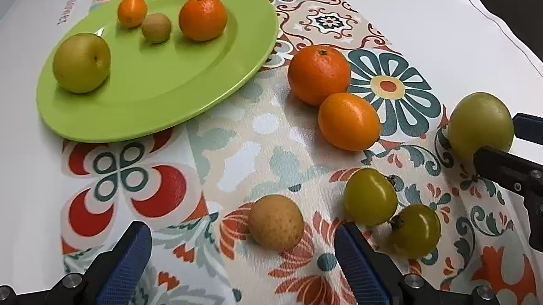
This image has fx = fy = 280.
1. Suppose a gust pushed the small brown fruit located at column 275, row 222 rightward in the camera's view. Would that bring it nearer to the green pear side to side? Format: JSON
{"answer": "no"}
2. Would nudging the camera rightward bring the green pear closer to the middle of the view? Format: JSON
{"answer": "no"}
